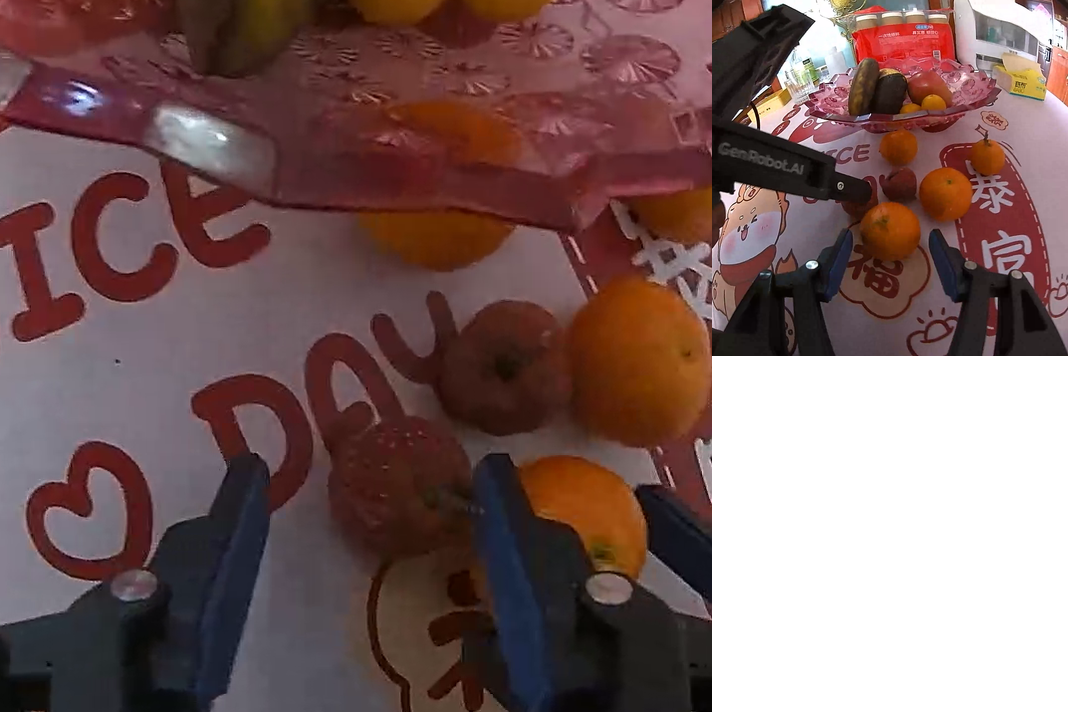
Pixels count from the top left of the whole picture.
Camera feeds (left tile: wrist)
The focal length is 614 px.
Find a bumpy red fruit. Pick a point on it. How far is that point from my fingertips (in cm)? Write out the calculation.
Where the fingertips would meet: at (360, 478), depth ≈ 13.1 cm
Bumpy red fruit: at (396, 490), depth ≈ 12.2 cm
Forward = object depth - fingertip depth = 12.2 - 13.1 = -0.9 cm
Right of the fingertips ≈ 0.7 cm
Down from the fingertips ≈ 0.0 cm
Straight-line distance = sqrt(forward^2 + right^2 + down^2) = sqrt((-0.9)^2 + 0.7^2 + 0.0^2) = 1.1 cm
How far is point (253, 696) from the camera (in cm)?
12.2
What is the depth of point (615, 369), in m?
0.143
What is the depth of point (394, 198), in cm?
8.3
